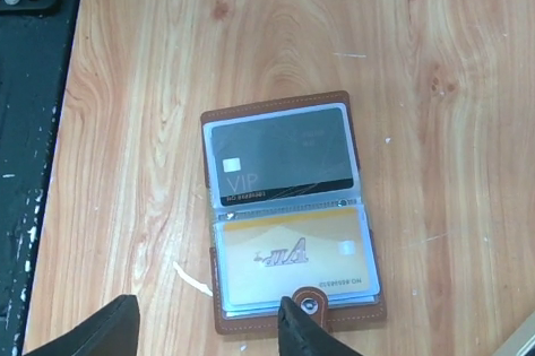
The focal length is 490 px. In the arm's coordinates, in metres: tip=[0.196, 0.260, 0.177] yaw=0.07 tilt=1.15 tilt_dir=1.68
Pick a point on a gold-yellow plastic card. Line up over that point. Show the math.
Gold-yellow plastic card: at (294, 253)
Going straight down, the gripper lands at: (235, 348)
Offset right in the picture ≈ 0.038 m
Offset up in the picture ≈ 0.056 m
Picture right, in the arm's axes = (cos(yaw), sin(yaw)) = (cos(0.07), sin(0.07)) = (0.998, 0.070)
Picture up, in the arm's axes = (-sin(yaw), cos(yaw)) = (-0.070, 0.998)
Move = offset right × picture right + offset up × picture up = 0.038 × (0.998, 0.070) + 0.056 × (-0.070, 0.998) = (0.034, 0.059) m
Goal = tip + move = (0.196, 0.260) + (0.034, 0.059) = (0.230, 0.319) m
Length of the move = √(0.034² + 0.059²) = 0.068 m
Lined up before the move (within 0.02 m)? 0.068 ≥ 0.02, so no
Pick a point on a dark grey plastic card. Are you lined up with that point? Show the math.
Dark grey plastic card: at (279, 146)
Going straight down, the gripper lands at: (235, 348)
Offset right in the picture ≈ 0.031 m
Offset up in the picture ≈ 0.127 m
Picture right, in the arm's axes = (cos(yaw), sin(yaw)) = (cos(0.07), sin(0.07)) = (0.998, 0.070)
Picture up, in the arm's axes = (-sin(yaw), cos(yaw)) = (-0.070, 0.998)
Move = offset right × picture right + offset up × picture up = 0.031 × (0.998, 0.070) + 0.127 × (-0.070, 0.998) = (0.022, 0.129) m
Goal = tip + move = (0.196, 0.260) + (0.022, 0.129) = (0.218, 0.389) m
Length of the move = √(0.022² + 0.129²) = 0.131 m
Lined up (within 0.02 m)? 0.131 ≥ 0.02, so no
